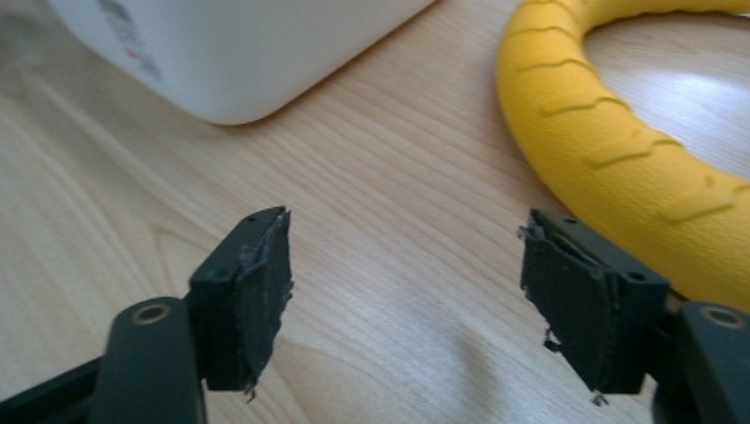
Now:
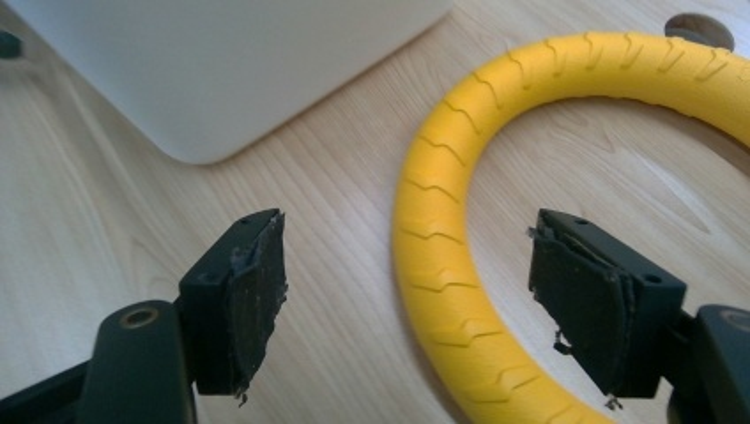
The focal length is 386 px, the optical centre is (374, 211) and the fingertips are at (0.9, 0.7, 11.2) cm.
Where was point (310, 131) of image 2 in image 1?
[361, 83]
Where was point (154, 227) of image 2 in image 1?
[184, 207]
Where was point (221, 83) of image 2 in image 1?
out of view
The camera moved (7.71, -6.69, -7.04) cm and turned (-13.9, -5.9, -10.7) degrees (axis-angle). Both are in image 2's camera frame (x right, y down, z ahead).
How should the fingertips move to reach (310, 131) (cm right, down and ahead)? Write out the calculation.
Match in image 1: (361, 83)
Lens distortion: small
With the camera's turn undone = (361, 83) rotated by (13.9, 5.9, 10.7) degrees = (438, -29)
Parallax in y = -29 - 131 = -160 px
Pixels from centre = -29 - 211 = -240 px
Depth = (focal length * move down - pixels from centre * move ahead) / parallax = (386 * (-6.69) - (-240) * (-7.04)) / (-160) = (-2582.34 - 1689.6) / (-160) = -4271.94 / (-160) = 26.7 cm
Right of the camera = (x - centre x) * depth / focal length = (310 - 374) * 26.7 / 386 = -4.4 cm
Down from the camera = (y - centre y) * depth / focal length = (131 - 211) * 26.7 / 386 = -5.5 cm
From the fingertips = (right, down, depth) - fingertips = (-4.4, -5.5, 26.7) - (0.9, 0.7, 11.2) = (-5.3, -6.2, 15.5) cm
Between the fingers? no
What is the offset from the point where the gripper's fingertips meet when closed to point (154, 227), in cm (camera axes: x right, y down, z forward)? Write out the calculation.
Match in image 1: (184, 207)
Lens distortion: small
With the camera's turn undone = (184, 207) rotated by (13.9, 5.9, 10.7) degrees = (237, 82)
Parallax in y = 82 - 227 = -145 px
Pixels from centre = 82 - 211 = -129 px
Depth = (focal length * move down - pixels from centre * move ahead) / parallax = (386 * (-6.69) - (-129) * (-7.04)) / (-145) = (-2582.34 - 908.16) / (-145) = -3490.5 / (-145) = 24.1 cm
Right of the camera = (x - centre x) * depth / focal length = (154 - 374) * 24.1 / 386 = -13.7 cm
Down from the camera = (y - centre y) * depth / focal length = (227 - 211) * 24.1 / 386 = 1.0 cm
From the fingertips = (right, down, depth) - fingertips = (-13.7, 1.0, 24.1) - (0.9, 0.7, 11.2) = (-14.6, 0.3, 12.9) cm
Between the fingers? no
